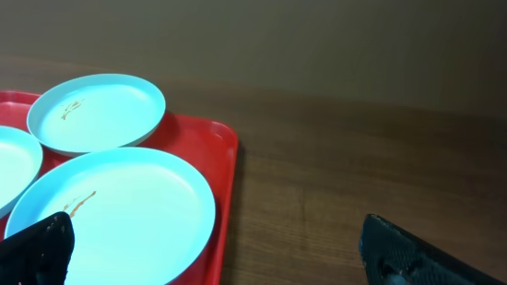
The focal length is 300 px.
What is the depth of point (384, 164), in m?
0.416
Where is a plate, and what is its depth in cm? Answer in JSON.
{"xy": [134, 195], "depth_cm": 32.1}
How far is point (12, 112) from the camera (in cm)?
44.9
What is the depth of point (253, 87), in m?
0.611
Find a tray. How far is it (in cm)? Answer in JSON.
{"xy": [194, 137], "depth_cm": 43.1}
